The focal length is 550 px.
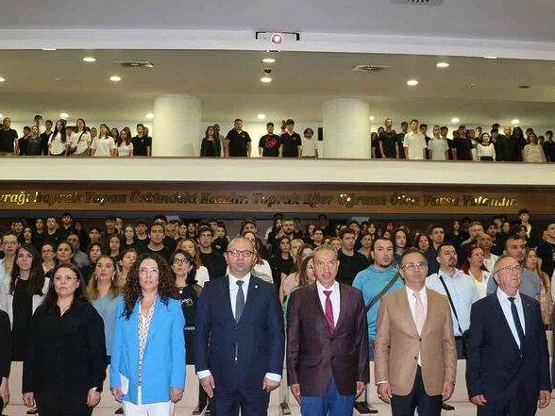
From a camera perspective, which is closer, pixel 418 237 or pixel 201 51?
pixel 418 237

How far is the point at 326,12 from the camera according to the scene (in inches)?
288

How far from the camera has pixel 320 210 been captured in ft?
37.2

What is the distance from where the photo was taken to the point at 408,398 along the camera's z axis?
11.1ft

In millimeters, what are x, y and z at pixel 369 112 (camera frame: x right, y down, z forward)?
(2106, -2177, 12661)

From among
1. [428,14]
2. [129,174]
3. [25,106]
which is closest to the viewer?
[428,14]

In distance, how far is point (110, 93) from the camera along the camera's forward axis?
39.8ft

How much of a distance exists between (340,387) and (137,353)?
1220mm

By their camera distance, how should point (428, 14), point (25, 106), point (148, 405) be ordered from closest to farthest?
point (148, 405) → point (428, 14) → point (25, 106)

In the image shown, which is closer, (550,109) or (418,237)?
(418,237)

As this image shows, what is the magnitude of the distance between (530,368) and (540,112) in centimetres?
1192

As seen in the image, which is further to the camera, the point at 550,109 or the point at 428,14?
the point at 550,109

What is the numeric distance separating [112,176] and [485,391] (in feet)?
29.0

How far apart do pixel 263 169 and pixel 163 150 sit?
2.50 m

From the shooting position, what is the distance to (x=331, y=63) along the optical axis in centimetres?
882

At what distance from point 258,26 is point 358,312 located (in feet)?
17.9

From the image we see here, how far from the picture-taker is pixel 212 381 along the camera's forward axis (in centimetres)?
328

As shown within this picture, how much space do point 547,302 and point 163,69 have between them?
680 cm

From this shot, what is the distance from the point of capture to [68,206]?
1133cm

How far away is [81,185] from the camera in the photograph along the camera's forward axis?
11312mm

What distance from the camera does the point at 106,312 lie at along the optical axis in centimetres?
411

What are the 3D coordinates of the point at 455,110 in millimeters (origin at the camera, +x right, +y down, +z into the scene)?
(4382, -2392, 13587)

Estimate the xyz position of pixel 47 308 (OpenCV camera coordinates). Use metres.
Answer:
(-1.39, 0.61, 3.38)
